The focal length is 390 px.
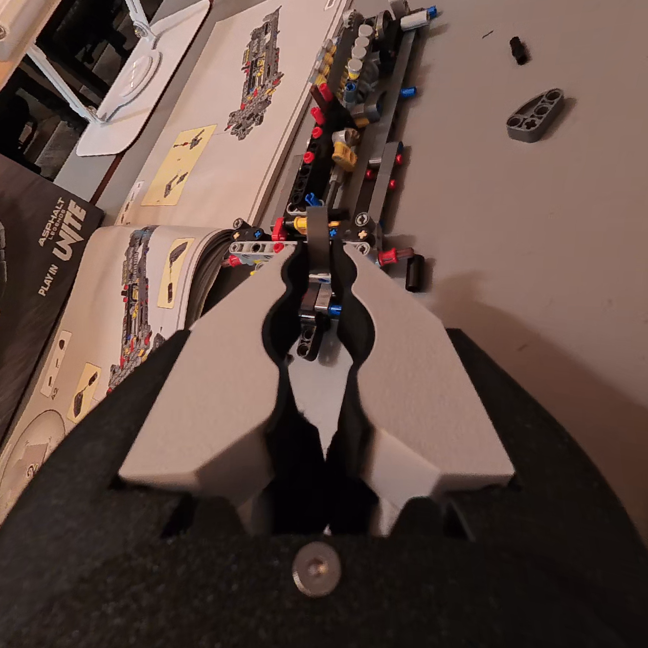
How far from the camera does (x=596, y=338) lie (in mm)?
137

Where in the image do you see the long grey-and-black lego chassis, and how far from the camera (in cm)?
(384, 131), 21.3 cm

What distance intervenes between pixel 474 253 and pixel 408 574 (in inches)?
5.75

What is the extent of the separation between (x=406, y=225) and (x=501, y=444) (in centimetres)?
14.3

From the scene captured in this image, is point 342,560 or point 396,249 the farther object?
point 396,249

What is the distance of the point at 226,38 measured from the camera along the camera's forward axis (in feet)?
1.248

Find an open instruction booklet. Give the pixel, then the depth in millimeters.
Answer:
(211, 109), 345 millimeters

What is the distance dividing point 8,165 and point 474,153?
0.376 m

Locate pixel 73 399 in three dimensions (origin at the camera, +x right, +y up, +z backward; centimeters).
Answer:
(-18.7, -5.4, -30.1)

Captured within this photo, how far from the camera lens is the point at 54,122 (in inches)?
106.55

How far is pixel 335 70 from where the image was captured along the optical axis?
8.63 inches

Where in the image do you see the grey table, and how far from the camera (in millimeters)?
(566,282), 148 millimeters

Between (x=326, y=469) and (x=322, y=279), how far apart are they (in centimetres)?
8.7

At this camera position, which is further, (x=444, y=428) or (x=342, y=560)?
(x=444, y=428)

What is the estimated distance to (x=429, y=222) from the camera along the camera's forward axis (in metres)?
0.188

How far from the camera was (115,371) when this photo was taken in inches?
10.89

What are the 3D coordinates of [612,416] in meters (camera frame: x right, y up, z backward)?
(0.093, -0.029, -0.129)

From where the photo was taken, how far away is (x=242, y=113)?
313 millimetres

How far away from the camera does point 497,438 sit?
0.072 m

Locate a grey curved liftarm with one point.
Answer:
(535, 114)
